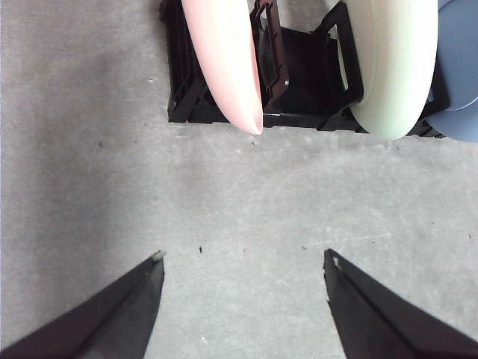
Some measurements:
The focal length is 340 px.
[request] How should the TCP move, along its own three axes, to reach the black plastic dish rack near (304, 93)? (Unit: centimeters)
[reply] 6.6 centimeters right, 2.9 centimeters up and 28.8 centimeters forward
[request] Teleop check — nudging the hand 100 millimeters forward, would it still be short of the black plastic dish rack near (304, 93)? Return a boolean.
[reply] true
